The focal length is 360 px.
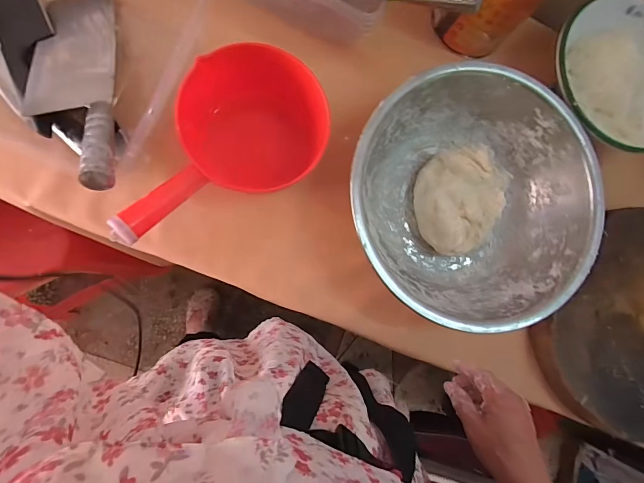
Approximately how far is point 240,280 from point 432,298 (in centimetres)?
27.2

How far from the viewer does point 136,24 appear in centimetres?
51.1

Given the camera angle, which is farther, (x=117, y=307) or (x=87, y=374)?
(x=117, y=307)

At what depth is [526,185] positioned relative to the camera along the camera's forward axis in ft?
1.847

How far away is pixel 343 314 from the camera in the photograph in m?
0.532

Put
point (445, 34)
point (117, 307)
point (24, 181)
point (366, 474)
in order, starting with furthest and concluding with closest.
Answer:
point (117, 307), point (445, 34), point (24, 181), point (366, 474)

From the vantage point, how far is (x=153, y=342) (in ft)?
3.670

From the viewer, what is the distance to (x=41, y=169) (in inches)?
18.19

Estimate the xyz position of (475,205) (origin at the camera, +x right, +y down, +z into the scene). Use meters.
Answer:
(0.225, -0.053, 0.523)

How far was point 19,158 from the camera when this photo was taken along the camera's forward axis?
0.454 meters

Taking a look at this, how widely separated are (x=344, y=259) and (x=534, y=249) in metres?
0.292

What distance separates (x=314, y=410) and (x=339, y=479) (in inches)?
4.20

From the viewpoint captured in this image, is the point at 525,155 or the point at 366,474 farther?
the point at 525,155

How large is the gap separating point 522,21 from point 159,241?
605 mm

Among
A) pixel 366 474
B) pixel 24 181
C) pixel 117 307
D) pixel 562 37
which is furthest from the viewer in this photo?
pixel 117 307

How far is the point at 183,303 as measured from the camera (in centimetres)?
116.3

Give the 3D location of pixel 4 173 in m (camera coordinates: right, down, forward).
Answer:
(-0.403, -0.086, 0.453)

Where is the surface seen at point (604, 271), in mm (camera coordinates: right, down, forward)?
(452, 48, 571)

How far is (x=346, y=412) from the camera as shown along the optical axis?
305 millimetres

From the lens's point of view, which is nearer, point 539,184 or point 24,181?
point 24,181

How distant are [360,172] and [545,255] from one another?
0.311m

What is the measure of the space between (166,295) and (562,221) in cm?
106.0

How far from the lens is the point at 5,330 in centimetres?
20.5
